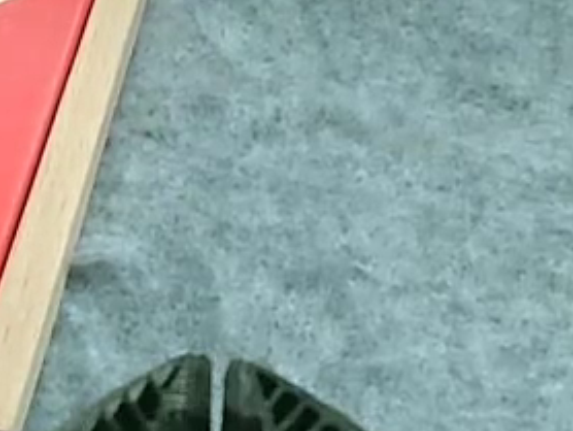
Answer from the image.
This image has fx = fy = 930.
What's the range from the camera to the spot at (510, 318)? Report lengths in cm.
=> Approximately 19.1 centimetres.
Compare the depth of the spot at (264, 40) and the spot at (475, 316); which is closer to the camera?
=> The spot at (475, 316).
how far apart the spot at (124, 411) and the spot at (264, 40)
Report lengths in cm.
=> Approximately 12.6 centimetres.
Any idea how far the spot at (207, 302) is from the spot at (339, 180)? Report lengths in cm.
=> Approximately 4.1 centimetres.
